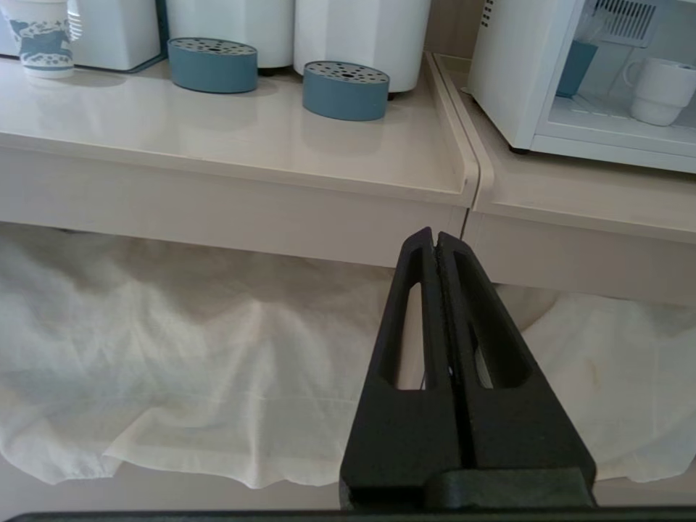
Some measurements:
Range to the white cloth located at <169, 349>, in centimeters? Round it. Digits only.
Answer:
75
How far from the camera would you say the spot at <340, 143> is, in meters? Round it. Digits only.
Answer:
0.56
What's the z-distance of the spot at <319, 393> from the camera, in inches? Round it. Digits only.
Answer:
31
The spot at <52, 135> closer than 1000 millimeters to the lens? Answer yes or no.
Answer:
yes
